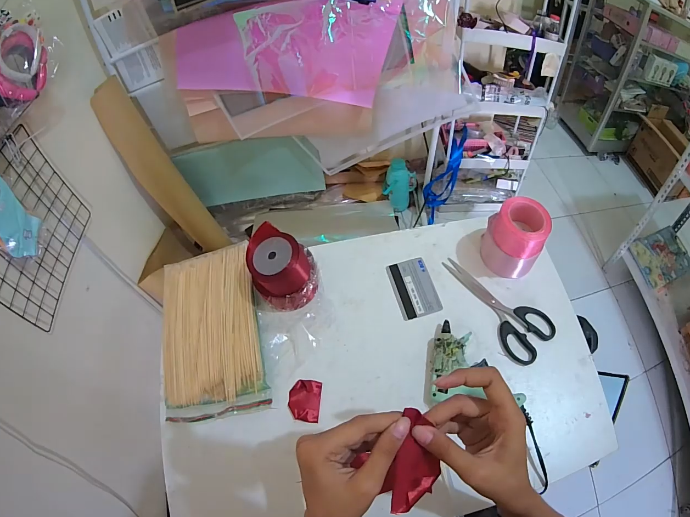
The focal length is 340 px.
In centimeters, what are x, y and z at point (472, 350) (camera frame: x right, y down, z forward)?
(15.8, 11.5, 39.2)

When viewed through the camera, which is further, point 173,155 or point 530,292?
point 173,155

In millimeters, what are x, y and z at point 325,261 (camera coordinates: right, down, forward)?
(-28, 5, 473)

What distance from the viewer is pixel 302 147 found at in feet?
3.367

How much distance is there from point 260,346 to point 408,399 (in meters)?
0.193

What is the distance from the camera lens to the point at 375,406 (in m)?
0.368

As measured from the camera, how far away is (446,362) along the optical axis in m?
0.361

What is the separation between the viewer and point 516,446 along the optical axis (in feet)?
0.589

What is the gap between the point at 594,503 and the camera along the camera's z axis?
65.5cm

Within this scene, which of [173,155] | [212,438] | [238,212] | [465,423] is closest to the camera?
[465,423]

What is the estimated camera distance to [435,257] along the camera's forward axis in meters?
0.460

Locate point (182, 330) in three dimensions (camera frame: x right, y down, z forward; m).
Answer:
(-0.224, 0.095, 0.418)

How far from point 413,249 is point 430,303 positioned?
0.278ft

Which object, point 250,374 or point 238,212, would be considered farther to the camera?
point 238,212

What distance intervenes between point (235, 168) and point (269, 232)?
0.782 metres

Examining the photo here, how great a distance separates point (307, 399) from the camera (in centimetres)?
37.4

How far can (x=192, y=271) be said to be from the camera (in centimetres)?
46.6

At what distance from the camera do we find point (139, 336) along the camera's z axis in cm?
83.0

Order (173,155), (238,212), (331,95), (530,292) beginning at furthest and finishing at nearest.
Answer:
1. (238,212)
2. (173,155)
3. (331,95)
4. (530,292)

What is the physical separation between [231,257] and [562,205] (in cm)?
144.7

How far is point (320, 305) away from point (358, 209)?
99.4cm

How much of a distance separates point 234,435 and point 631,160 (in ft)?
7.221

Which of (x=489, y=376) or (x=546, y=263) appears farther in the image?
(x=546, y=263)
